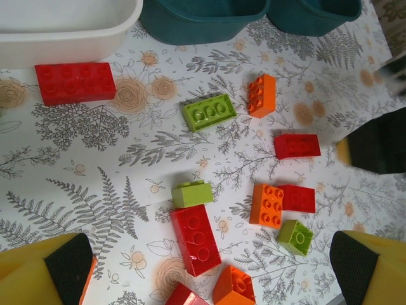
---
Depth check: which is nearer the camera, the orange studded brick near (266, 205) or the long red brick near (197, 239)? long red brick
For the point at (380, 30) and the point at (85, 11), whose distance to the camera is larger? point at (380, 30)
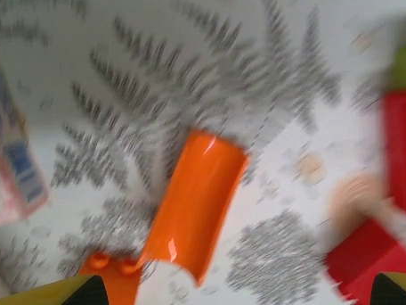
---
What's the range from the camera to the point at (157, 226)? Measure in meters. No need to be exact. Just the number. 0.16
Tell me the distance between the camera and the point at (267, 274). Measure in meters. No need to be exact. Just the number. 0.20
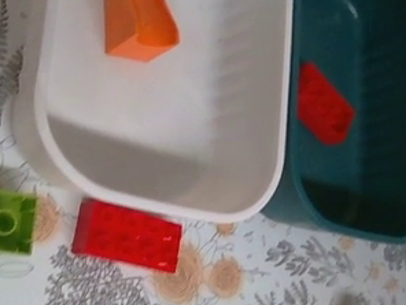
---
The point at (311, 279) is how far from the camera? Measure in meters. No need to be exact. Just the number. 0.43
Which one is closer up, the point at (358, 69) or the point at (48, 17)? point at (48, 17)
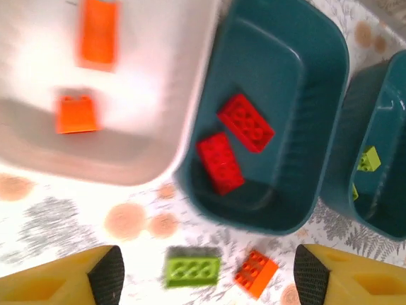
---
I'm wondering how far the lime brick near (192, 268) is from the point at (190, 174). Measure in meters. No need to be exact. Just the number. 0.10
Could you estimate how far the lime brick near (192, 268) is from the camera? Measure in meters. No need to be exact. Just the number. 0.30
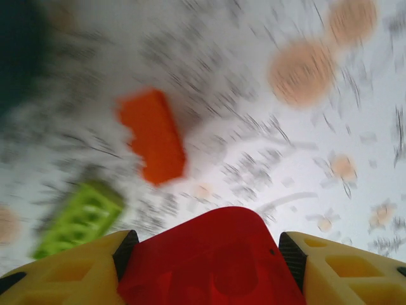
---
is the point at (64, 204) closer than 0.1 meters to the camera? No
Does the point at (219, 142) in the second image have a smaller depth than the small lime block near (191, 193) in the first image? Yes
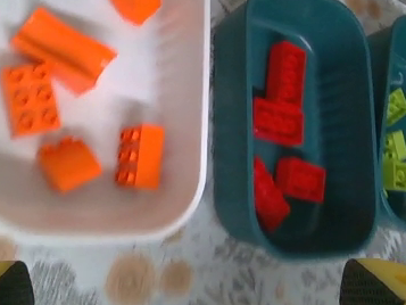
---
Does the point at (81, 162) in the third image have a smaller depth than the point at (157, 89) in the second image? No
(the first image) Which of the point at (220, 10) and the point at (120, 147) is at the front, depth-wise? point at (120, 147)
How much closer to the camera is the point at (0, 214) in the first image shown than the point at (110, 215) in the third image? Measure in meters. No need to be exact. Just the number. 0.11
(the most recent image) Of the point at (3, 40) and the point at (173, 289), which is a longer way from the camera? point at (173, 289)
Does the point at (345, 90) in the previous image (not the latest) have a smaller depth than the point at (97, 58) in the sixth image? Yes
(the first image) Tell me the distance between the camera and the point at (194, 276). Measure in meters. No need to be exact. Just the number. 0.23
